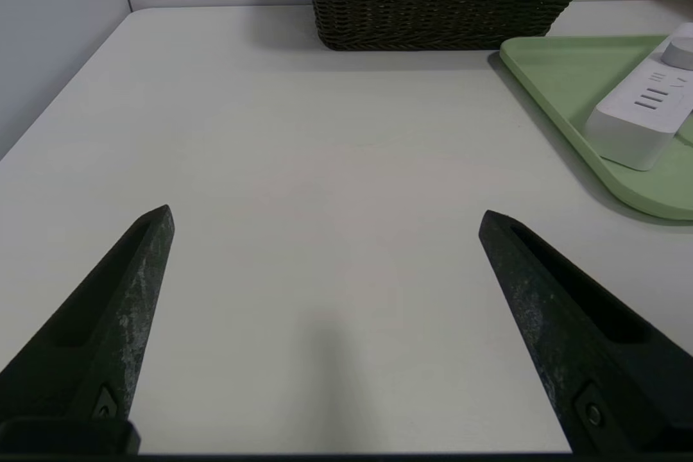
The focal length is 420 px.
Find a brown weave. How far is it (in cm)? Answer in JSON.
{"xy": [360, 24], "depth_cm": 40.9}
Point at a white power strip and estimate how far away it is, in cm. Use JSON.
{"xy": [637, 117], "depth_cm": 26.5}
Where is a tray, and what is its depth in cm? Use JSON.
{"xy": [568, 69], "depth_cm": 38.7}
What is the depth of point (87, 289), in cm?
8.5
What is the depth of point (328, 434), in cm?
16.4
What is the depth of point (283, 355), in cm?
19.0
